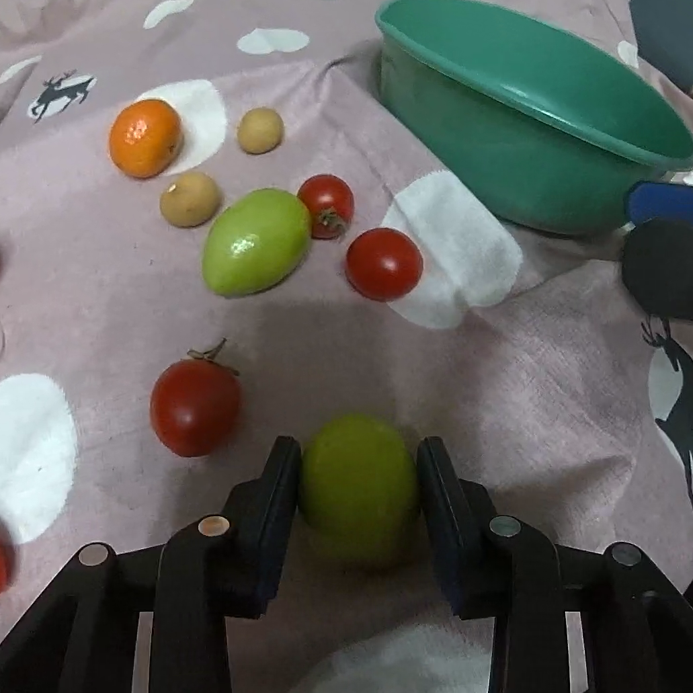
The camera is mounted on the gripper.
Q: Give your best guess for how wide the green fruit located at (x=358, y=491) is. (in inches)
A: Around 1.2 in
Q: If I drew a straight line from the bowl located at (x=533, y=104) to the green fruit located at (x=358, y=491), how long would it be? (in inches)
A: Around 5.8 in
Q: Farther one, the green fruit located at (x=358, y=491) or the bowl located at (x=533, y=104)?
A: The bowl
